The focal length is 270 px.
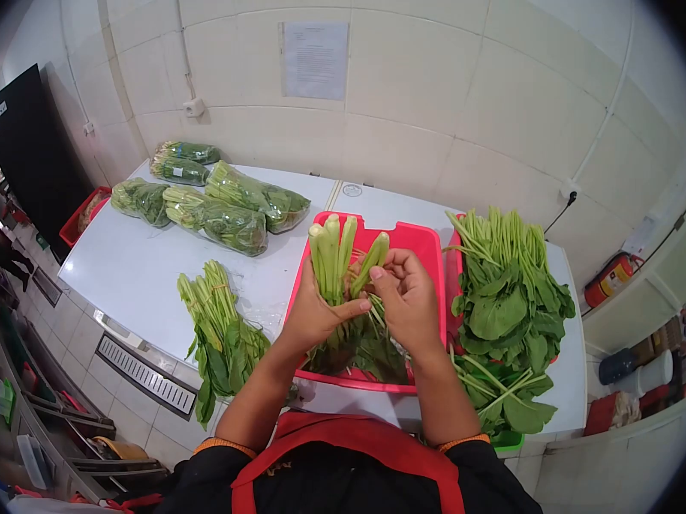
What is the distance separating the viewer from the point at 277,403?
1.177 feet

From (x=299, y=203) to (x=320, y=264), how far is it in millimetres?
511

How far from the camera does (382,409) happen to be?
22.24 inches

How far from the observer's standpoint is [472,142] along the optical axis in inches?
33.47

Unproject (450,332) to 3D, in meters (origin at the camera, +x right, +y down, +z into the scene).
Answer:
(0.282, 0.196, 0.629)

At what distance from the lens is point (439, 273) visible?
629 millimetres

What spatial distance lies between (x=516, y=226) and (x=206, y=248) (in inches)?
38.68

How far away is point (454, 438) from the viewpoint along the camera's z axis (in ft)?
1.05

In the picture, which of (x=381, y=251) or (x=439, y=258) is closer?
(x=381, y=251)

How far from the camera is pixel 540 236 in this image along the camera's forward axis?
2.205 ft

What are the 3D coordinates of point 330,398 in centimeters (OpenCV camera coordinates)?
(-2.8, 34.8, 58.6)

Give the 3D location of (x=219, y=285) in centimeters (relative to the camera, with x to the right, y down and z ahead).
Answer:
(-35.3, 8.3, 70.0)

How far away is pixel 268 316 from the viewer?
683mm

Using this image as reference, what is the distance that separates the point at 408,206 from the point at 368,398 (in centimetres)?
72.3

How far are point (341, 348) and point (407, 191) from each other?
0.81 meters

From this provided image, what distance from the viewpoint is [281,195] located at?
2.632 feet

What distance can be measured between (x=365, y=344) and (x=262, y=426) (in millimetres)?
315

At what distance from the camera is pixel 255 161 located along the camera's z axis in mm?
1156

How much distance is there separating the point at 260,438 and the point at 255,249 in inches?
21.82
